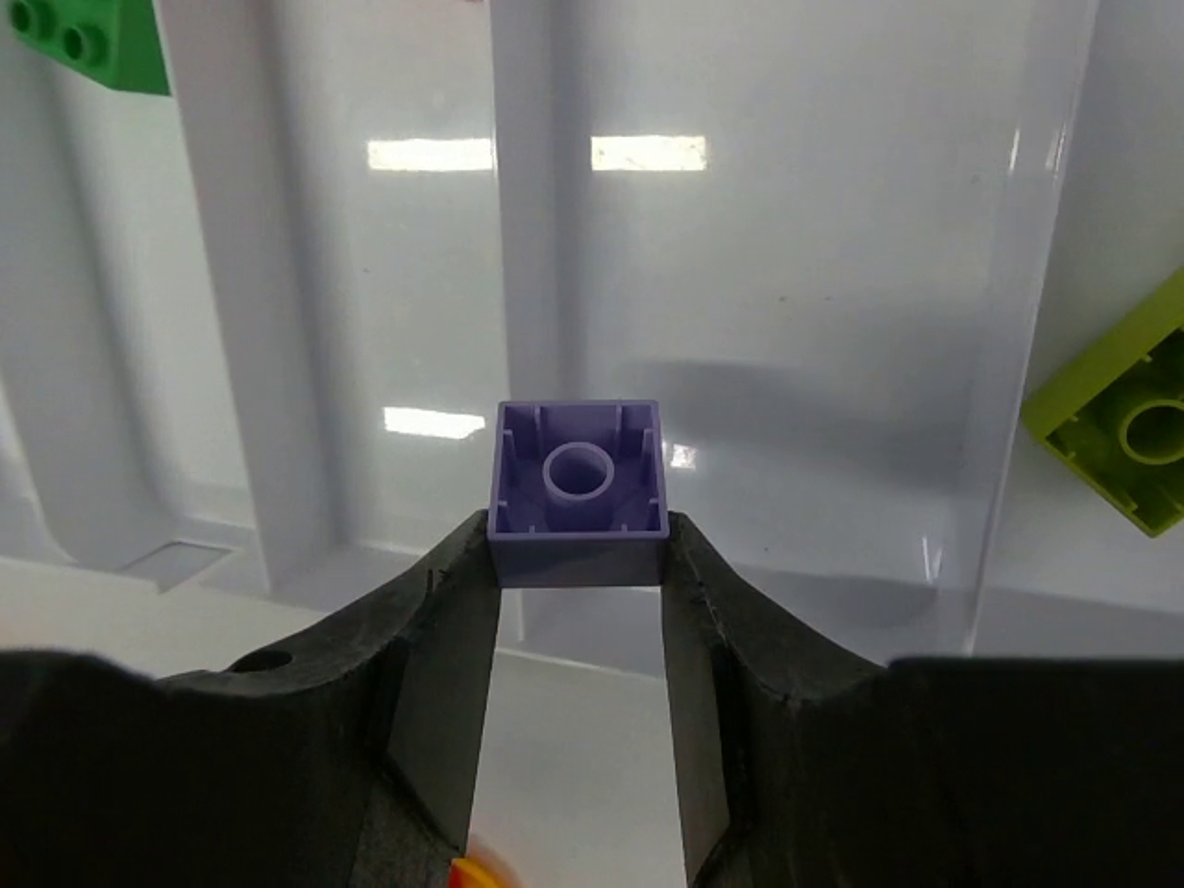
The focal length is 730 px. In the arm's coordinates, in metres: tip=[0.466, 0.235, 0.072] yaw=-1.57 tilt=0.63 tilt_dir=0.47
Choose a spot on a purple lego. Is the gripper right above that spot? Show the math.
Purple lego: pixel (578, 485)
Going straight down, the gripper lands at: (580, 530)
Offset right in the image ~ 0.000 m
Offset up in the image ~ 0.010 m
Image right, in the arm's axes = (cos(yaw), sin(yaw)) = (cos(-1.57), sin(-1.57)) = (0.001, -1.000)
Image up, in the arm's axes = (-sin(yaw), cos(yaw)) = (1.000, 0.001)
Move = offset right * image right + offset up * image up = 0.000 * (0.001, -1.000) + 0.010 * (1.000, 0.001) = (0.010, 0.000) m
Goal = tip + move = (0.466, 0.235) + (0.010, 0.000) = (0.476, 0.235) m
Length of the move = sqrt(0.010**2 + 0.000**2) = 0.010 m
Lined up (within 0.02 m)? 0.010 < 0.02, so yes
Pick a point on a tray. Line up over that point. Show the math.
Tray: pixel (777, 278)
Going straight down, the gripper lands at: (580, 530)
Offset right in the image ~ 0.031 m
Offset up in the image ~ 0.047 m
Image right, in the arm's axes = (cos(yaw), sin(yaw)) = (cos(-1.57), sin(-1.57)) = (0.001, -1.000)
Image up, in the arm's axes = (-sin(yaw), cos(yaw)) = (1.000, 0.001)
Move = offset right * image right + offset up * image up = 0.031 * (0.001, -1.000) + 0.047 * (1.000, 0.001) = (0.047, -0.031) m
Goal = tip + move = (0.466, 0.235) + (0.047, -0.031) = (0.513, 0.204) m
Length of the move = sqrt(0.047**2 + (-0.031)**2) = 0.056 m
Lined up already (within 0.02 m)? 0.056 >= 0.02, so no
